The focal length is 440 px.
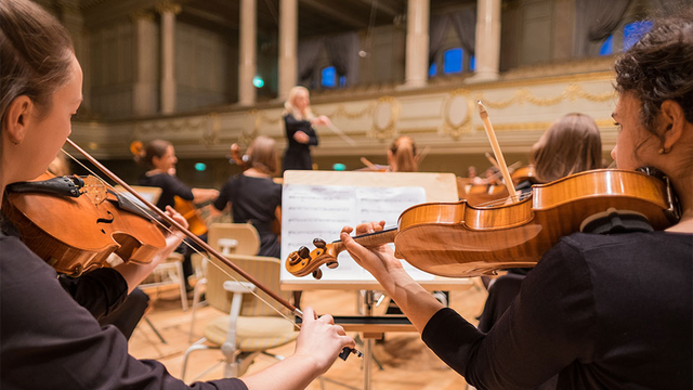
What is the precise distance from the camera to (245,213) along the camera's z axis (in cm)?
315

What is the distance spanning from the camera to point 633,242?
2.14 feet

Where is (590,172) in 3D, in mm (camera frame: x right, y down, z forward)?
(423, -38, 757)

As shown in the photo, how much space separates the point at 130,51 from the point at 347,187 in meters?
12.4

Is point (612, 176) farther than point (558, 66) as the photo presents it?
No

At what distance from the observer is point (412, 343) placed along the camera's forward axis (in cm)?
297

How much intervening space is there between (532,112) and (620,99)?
5758mm

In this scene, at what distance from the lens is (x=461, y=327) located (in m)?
0.88

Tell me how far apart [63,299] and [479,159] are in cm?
739

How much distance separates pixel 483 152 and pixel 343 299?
3.92 m

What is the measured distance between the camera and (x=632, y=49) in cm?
75

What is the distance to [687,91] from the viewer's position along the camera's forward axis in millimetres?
667

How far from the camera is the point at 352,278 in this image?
1576 mm

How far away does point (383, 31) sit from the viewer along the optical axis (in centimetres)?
1212

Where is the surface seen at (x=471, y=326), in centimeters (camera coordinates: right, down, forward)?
(26, 27, 89)

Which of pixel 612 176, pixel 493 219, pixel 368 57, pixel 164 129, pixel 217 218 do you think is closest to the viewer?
pixel 612 176

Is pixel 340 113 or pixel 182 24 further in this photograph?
pixel 182 24

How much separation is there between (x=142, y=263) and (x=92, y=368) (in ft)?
2.70

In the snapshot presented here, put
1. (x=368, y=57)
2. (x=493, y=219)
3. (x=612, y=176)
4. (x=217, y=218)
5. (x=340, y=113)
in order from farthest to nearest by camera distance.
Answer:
1. (x=368, y=57)
2. (x=340, y=113)
3. (x=217, y=218)
4. (x=493, y=219)
5. (x=612, y=176)

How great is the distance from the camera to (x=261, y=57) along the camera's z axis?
14.6 m

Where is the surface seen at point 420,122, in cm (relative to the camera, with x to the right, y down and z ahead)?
(119, -115, 701)

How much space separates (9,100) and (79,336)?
0.35 meters

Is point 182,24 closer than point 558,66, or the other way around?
point 558,66
